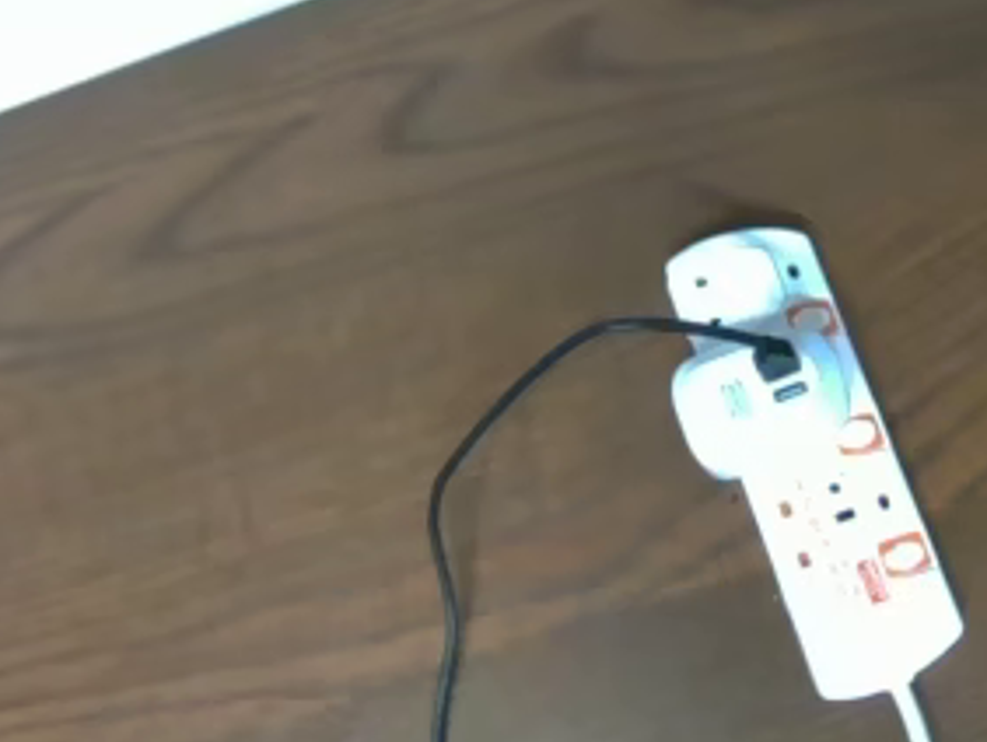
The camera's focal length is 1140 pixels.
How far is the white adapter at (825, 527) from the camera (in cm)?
48.5
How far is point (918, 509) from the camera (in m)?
0.497
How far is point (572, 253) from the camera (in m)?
0.541
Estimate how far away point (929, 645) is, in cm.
46.0
